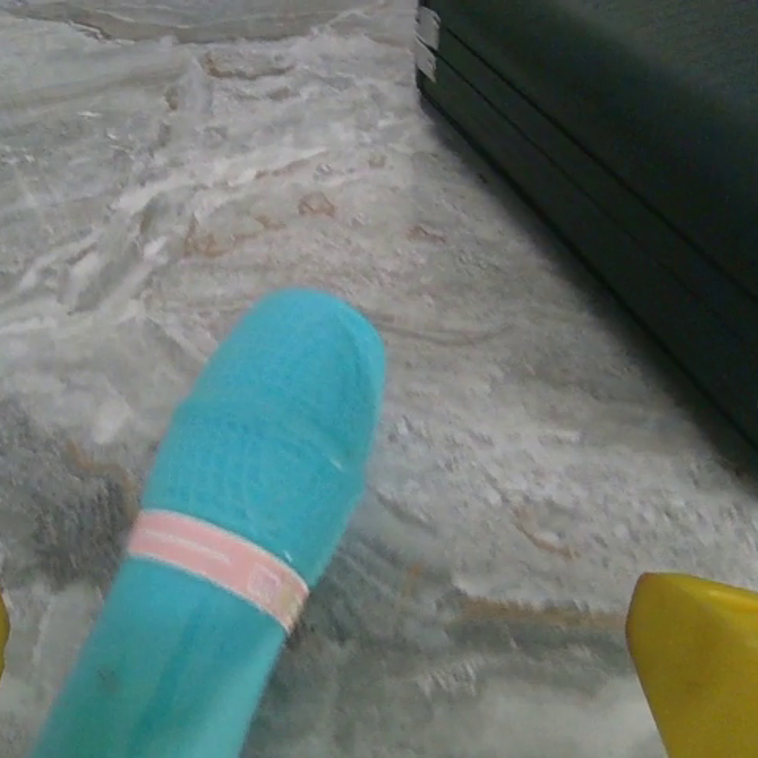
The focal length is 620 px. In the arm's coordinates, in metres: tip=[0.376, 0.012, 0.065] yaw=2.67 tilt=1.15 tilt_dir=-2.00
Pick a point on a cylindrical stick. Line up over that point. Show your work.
Cylindrical stick: at (250, 506)
Where the gripper would land: (334, 693)
Gap right in the image ≈ -0.012 m
Gap up in the image ≈ 0.022 m
Image right, in the arm's axes = (cos(yaw), sin(yaw)) = (cos(2.67), sin(2.67)) = (-0.891, 0.454)
Image up, in the arm's axes = (-sin(yaw), cos(yaw)) = (-0.454, -0.891)
Move = gap right · image right + gap up · image up = -0.012 · (-0.891, 0.454) + 0.022 · (-0.454, -0.891) = (0.001, -0.025) m
Goal = tip + move = (0.376, 0.012) + (0.001, -0.025) = (0.377, -0.013) m
Distance to move = √(0.001² + (-0.025)²) = 0.025 m
Already lined up (within 0.02 m)? 0.025 ≥ 0.02, so no
